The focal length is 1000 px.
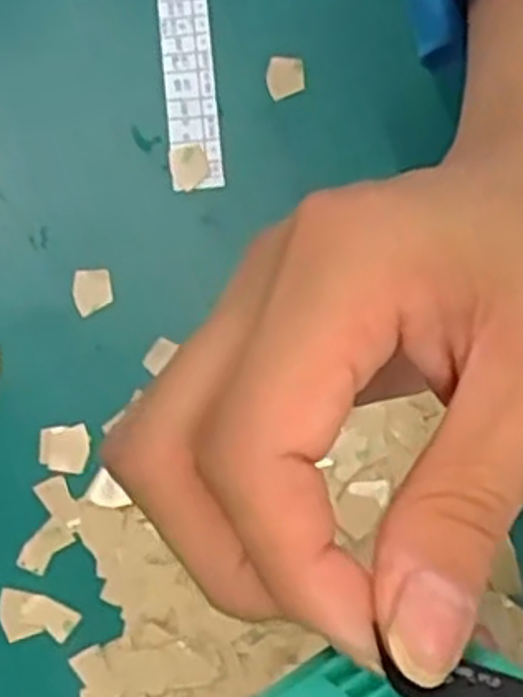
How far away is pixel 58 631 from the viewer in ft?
1.126

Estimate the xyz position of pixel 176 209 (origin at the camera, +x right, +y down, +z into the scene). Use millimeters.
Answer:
(-33, -53, 380)

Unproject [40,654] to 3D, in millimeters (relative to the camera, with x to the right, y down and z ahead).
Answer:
(-76, 105, 341)

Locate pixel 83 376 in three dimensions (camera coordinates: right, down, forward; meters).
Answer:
(-0.065, 0.010, 0.364)

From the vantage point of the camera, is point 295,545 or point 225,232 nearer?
point 295,545

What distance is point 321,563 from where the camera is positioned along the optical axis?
0.524ft

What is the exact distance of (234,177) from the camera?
0.385m

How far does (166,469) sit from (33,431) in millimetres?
198

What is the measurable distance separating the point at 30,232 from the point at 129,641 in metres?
0.153

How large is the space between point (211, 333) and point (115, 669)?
19.8 centimetres

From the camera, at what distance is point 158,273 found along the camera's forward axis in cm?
37.4

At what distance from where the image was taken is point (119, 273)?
0.373m

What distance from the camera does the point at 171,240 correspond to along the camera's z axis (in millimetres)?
378

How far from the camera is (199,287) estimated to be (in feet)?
1.229

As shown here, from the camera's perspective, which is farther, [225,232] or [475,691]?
[225,232]

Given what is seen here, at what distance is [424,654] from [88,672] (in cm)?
20.8

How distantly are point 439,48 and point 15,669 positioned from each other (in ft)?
0.807

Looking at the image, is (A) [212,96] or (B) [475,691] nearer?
(B) [475,691]

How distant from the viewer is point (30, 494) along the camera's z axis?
0.353m

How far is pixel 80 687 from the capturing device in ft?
1.111

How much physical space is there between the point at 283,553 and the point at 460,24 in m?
0.202
